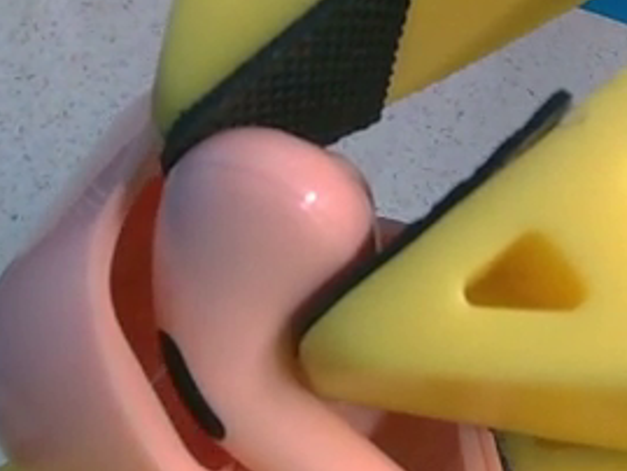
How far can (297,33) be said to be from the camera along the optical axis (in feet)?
0.183

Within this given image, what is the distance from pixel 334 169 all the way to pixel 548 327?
0.016 meters

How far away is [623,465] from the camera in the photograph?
72 millimetres

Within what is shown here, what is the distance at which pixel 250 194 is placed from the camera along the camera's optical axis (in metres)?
0.054

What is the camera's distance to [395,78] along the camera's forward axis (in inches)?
2.86

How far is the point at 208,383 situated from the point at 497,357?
0.060 feet

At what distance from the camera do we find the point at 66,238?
0.197ft

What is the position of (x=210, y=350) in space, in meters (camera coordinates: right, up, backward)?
(-0.006, -0.007, -0.057)

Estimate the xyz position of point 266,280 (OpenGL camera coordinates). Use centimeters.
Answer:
(-0.3, -0.3, -5.6)

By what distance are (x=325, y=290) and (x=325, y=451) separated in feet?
0.041

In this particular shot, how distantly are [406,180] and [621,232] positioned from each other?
46.2 centimetres

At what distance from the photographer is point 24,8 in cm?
58.0

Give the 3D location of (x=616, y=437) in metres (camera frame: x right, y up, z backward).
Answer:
(0.020, -0.013, -0.061)

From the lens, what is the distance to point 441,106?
0.560 metres

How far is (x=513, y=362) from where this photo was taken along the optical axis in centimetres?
5.1

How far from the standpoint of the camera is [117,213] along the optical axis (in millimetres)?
62
